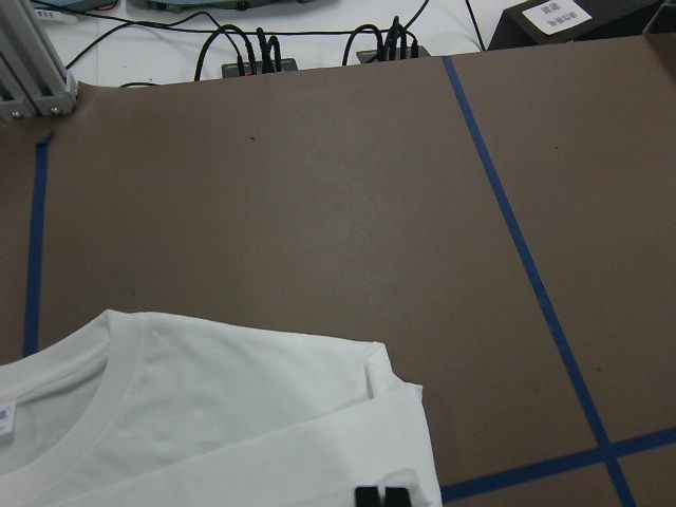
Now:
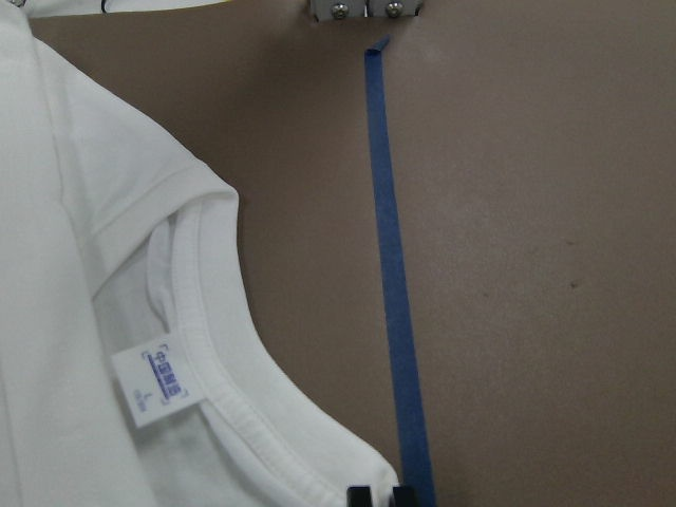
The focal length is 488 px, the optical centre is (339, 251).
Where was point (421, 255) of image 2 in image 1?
[50, 286]
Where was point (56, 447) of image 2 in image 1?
out of view
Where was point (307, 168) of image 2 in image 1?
out of view
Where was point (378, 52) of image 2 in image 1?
[45, 144]
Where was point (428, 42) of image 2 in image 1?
[84, 131]
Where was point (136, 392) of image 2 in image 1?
out of view
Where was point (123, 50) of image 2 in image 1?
out of view
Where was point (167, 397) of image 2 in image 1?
out of view
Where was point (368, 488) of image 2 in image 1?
out of view
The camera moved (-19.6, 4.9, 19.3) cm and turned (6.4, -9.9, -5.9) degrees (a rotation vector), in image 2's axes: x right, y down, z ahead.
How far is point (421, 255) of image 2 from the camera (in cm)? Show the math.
Match in image 1: (50, 286)
Lens distortion: small
Corrected for the turn = (50, 286) rotated by (-6.4, 9.9, 5.9) degrees = (147, 313)
Parallax in x = 147 - 421 = -274 px
Pixels from centre = 147 - 339 = -192 px
Depth = (focal length * move right - pixels from centre * move ahead) / parallax = (488 * (-19.6) - (-192) * 19.3) / (-274) = (-9564.8 - (-3705.6)) / (-274) = -5859.2 / (-274) = 21.4 cm
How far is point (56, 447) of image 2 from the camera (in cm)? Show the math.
Match in image 1: out of view, so can't triangulate
Depth ~ 16.7 cm
